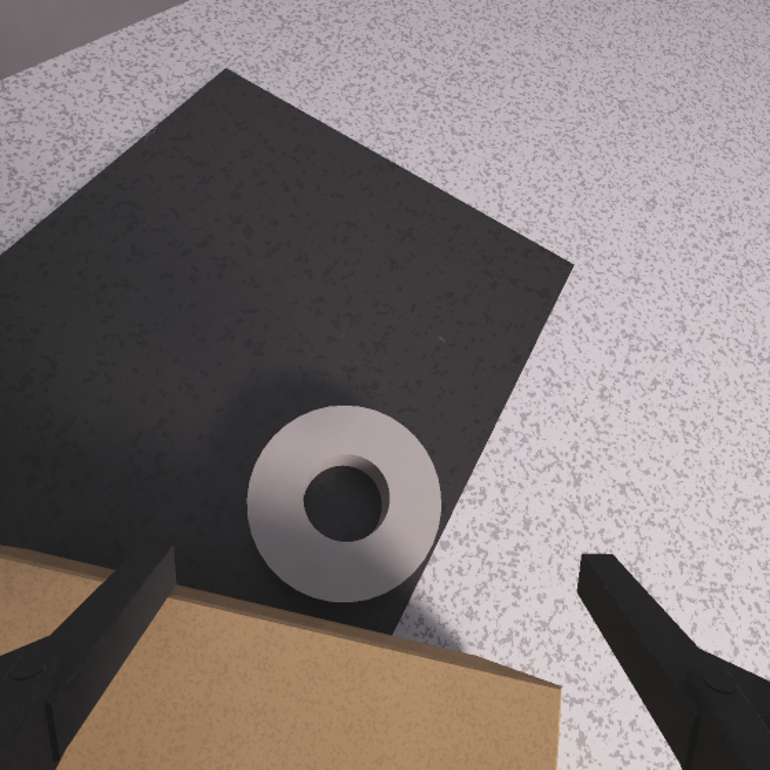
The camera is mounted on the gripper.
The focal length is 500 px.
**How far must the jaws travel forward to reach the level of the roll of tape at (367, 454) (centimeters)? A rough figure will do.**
7 centimeters

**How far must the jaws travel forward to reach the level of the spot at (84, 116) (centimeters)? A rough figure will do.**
17 centimeters

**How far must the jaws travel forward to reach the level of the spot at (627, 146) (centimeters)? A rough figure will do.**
24 centimeters

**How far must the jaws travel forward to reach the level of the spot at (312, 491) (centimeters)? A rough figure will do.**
8 centimeters

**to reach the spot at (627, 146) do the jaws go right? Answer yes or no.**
yes

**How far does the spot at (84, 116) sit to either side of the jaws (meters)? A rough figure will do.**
0.15 meters to the left

